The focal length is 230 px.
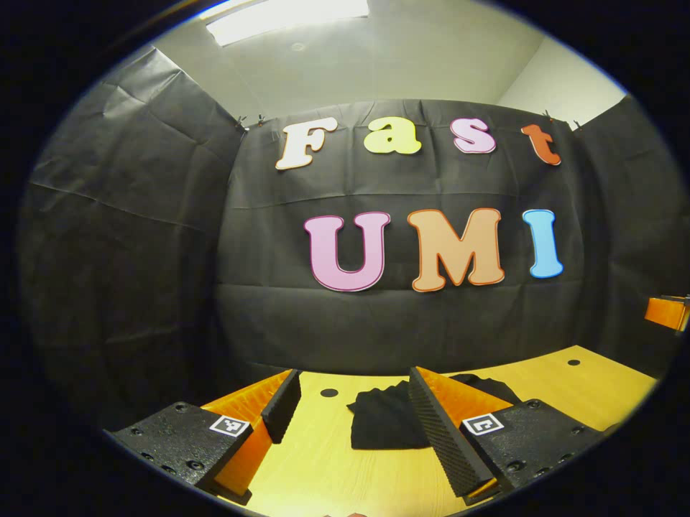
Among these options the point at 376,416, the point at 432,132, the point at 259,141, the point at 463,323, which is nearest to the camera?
the point at 376,416

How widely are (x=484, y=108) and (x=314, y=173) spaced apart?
0.881m

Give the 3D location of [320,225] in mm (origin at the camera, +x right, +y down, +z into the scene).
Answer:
(-89, -136, 825)

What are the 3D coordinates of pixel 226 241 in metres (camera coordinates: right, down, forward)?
(-0.515, -0.084, 0.897)

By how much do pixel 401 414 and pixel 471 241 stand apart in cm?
63.7

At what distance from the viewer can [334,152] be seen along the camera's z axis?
86.8 centimetres

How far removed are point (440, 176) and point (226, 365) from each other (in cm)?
125.7

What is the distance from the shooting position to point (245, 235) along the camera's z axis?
886 millimetres

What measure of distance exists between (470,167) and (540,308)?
0.669 meters

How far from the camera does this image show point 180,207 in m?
0.659

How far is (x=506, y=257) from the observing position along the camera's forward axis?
0.654 metres

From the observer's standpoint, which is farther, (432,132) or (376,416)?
(432,132)

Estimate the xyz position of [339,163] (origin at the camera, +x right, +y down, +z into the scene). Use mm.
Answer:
(-25, -439, 854)

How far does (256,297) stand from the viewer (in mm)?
827

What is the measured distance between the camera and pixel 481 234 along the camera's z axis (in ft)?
2.246

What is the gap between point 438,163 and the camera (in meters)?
0.761

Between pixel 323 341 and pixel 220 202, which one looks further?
pixel 220 202

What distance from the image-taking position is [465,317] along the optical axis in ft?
2.173

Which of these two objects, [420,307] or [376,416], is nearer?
[376,416]

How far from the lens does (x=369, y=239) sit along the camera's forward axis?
0.773 m

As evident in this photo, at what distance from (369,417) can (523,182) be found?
3.397 ft

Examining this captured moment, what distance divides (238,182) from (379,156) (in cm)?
65.9

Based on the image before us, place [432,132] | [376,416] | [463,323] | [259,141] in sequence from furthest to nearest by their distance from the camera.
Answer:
[259,141] → [432,132] → [463,323] → [376,416]
